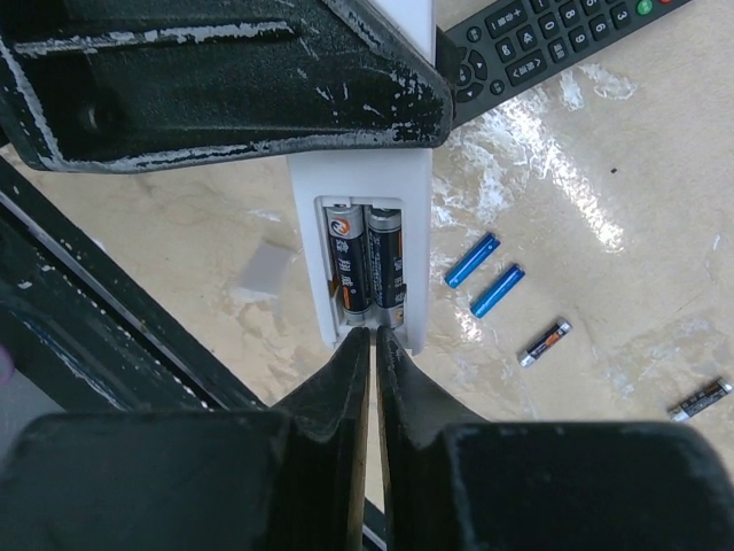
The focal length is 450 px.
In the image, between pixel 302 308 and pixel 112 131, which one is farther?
pixel 302 308

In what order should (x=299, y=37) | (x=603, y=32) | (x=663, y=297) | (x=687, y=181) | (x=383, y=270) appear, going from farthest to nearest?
(x=663, y=297) > (x=687, y=181) > (x=603, y=32) > (x=383, y=270) > (x=299, y=37)

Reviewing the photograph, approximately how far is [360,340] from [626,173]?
219mm

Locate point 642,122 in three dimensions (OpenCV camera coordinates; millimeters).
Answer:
(151, -91, 253)

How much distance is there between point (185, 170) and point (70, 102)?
23.2 cm

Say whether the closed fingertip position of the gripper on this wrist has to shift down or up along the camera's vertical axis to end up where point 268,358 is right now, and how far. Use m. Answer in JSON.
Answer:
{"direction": "down", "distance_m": 0.041}

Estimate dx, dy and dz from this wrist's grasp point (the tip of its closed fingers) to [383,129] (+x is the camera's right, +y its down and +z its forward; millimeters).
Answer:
(3, -50, -55)

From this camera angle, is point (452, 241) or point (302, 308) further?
point (302, 308)

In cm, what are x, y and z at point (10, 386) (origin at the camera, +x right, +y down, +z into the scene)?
(-32.2, 9.1, 39.3)

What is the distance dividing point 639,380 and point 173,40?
0.337 metres

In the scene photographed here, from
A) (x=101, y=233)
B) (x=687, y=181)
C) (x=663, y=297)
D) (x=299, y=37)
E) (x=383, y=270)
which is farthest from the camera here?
(x=101, y=233)

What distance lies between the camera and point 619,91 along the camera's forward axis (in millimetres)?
249

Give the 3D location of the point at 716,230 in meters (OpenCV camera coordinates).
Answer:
(0.204, -0.031, 0.268)

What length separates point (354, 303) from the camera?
0.463 ft

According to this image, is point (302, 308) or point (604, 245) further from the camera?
point (302, 308)

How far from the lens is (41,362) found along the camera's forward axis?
37.7 cm

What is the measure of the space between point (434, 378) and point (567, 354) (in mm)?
95

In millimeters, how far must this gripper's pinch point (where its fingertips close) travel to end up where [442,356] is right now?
188

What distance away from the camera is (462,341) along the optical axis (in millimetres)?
321

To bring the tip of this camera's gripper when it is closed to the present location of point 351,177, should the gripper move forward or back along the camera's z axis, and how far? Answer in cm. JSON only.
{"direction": "back", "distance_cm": 3.7}

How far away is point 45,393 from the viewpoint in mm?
390

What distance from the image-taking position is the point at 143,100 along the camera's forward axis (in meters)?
0.093

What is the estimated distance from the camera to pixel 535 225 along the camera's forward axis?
0.283 meters

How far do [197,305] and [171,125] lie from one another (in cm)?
27.0

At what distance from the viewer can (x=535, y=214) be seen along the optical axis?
0.281 metres

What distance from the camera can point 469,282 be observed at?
30.4 centimetres

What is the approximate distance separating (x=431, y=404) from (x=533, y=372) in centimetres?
26.2
